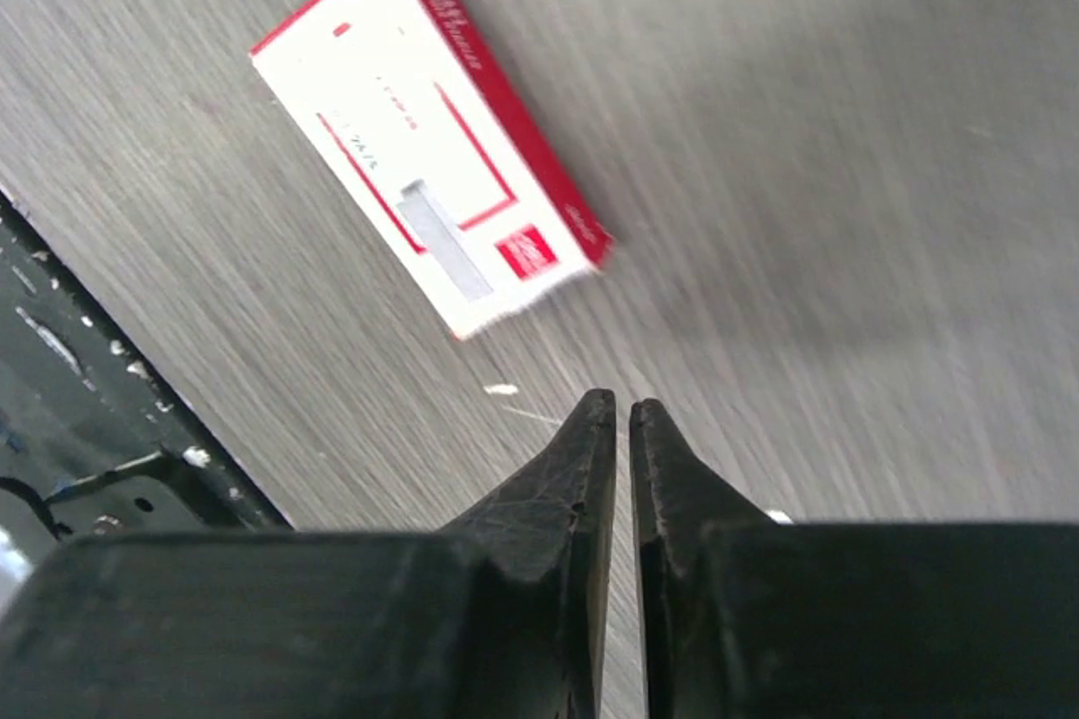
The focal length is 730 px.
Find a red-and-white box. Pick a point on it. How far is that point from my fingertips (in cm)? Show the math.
Where the fingertips would meet: at (619, 412), depth ≈ 14.9 cm
Red-and-white box: at (377, 66), depth ≈ 13.3 cm
Ahead = object depth − fingertip depth = 13.3 − 14.9 = -1.6 cm
Right of the fingertips ≈ -4.4 cm
Down from the fingertips ≈ -6.5 cm
Straight-line distance = √(ahead² + right² + down²) = √((-1.6)² + (-4.4)² + (-6.5)²) = 8.0 cm
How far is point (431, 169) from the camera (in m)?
0.141
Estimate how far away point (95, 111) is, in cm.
16.6
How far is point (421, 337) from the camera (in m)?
0.183
